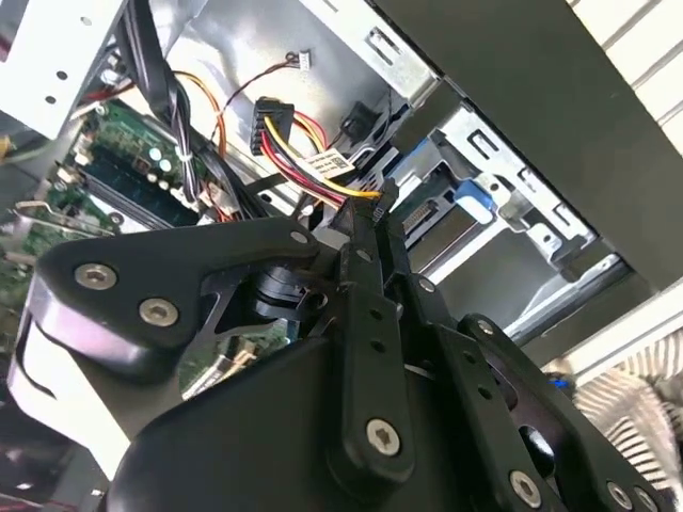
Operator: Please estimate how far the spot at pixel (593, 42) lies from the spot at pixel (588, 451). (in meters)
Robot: about 0.111 meters
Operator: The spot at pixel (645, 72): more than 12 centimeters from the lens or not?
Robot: yep
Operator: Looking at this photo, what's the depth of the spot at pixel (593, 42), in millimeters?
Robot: about 122 millimeters
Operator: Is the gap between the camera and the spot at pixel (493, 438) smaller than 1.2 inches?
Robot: nope
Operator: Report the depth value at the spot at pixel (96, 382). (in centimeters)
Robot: about 6.3 centimeters
